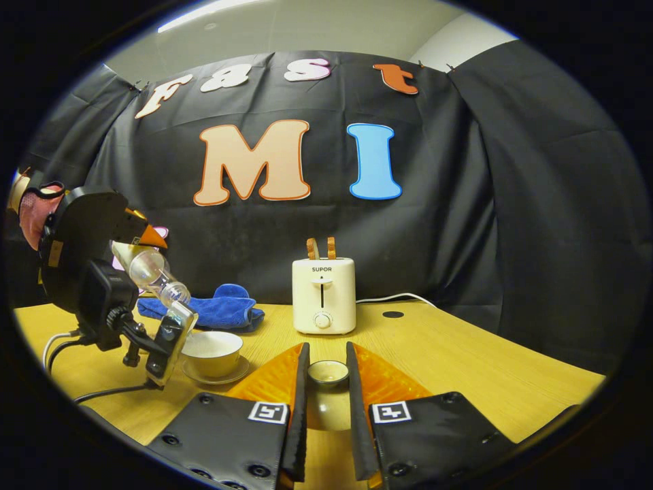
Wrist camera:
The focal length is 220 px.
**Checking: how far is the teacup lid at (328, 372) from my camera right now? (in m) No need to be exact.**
Roughly 0.11m

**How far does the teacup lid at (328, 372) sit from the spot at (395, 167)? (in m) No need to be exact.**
Roughly 0.69m

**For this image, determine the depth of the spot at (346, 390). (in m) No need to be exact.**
Roughly 0.09m

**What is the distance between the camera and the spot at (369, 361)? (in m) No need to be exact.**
Roughly 0.11m

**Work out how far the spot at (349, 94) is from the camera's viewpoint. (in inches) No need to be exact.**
Roughly 26in

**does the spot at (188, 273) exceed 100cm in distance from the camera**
No

